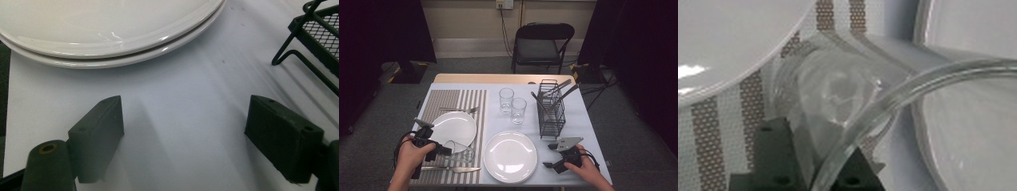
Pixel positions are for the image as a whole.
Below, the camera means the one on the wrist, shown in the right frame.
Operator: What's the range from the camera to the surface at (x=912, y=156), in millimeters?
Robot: Around 257 mm.
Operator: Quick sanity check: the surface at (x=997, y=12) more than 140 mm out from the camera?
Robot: Yep.
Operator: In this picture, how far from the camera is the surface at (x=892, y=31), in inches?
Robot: It's roughly 9.3 in from the lens.
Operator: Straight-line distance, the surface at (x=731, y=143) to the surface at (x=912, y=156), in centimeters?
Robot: The distance is about 13.0 cm.
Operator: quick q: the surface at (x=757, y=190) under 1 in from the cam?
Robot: Nope.
